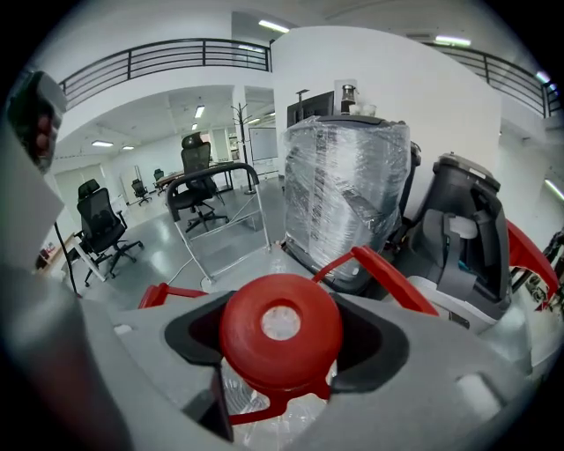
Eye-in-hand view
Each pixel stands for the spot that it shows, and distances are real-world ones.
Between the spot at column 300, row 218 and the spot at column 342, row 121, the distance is 22 inches.
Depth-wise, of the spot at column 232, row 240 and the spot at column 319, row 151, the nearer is the spot at column 319, row 151.
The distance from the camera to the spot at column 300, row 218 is 32 inches.
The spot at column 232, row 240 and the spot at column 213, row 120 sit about 260 inches from each other.
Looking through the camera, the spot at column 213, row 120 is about 175 inches away.
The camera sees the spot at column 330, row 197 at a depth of 24 inches.
